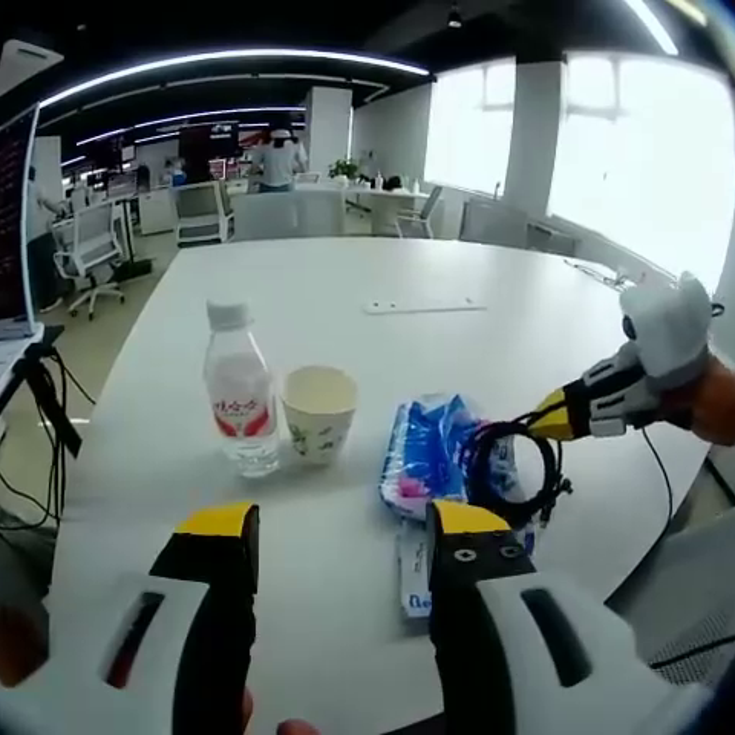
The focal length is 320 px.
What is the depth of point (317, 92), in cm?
440.6
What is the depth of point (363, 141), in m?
5.614
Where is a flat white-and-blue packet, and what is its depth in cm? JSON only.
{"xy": [414, 582], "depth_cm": 20.6}
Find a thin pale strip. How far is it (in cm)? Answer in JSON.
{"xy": [424, 307], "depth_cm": 63.9}
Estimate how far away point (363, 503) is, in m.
0.280
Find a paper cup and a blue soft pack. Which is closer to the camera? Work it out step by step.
Paper cup: at (317, 414), depth ≈ 26.2 cm
Blue soft pack: at (424, 447), depth ≈ 30.2 cm
Depths: 26.2 < 30.2
Answer: paper cup
